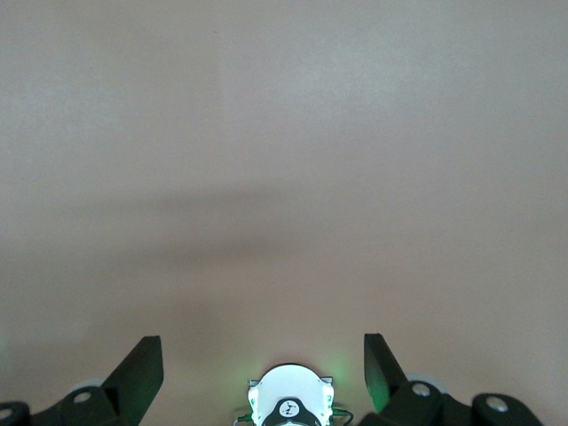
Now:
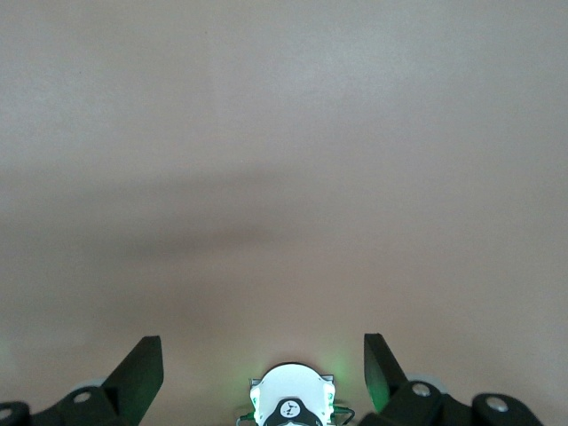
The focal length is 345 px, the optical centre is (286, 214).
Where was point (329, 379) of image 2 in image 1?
[328, 381]
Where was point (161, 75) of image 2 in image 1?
[170, 72]
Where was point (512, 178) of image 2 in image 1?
[512, 181]
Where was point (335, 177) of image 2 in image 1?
[338, 177]
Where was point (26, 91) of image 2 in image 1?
[36, 85]
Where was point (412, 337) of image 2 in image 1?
[412, 339]
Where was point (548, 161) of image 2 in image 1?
[546, 164]
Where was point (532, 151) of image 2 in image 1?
[532, 154]
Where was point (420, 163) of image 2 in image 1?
[422, 164]
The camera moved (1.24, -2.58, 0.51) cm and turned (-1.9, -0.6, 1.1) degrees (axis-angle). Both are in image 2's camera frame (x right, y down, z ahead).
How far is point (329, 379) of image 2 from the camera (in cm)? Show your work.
Match in image 1: (328, 381)
Lens distortion: small
Without the rotation = (328, 381) rotated by (1.9, 0.6, -1.1) degrees = (334, 366)
Parallax in y = 366 − 379 = -13 px
Pixels from centre = 366 − 214 = 152 px
Depth = (focal length × move down − pixels from centre × move ahead) / parallax = (345 × (-2.58) − 152 × 0.51) / (-13) = (-890.1 − 77.52) / (-13) = -967.62 / (-13) = 74.4 cm
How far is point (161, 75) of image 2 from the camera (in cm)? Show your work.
Match in image 1: (170, 72)
Lens distortion: small
Without the rotation = (170, 72) rotated by (1.9, 0.6, -1.1) degrees = (170, 61)
Parallax in y = 61 − 75 = -14 px
Pixels from centre = 61 − 214 = -153 px
Depth = (focal length × move down − pixels from centre × move ahead) / parallax = (345 × (-2.58) − (-153) × 0.51) / (-14) = (-890.1 − (-78.03)) / (-14) = -812.07 / (-14) = 58.0 cm
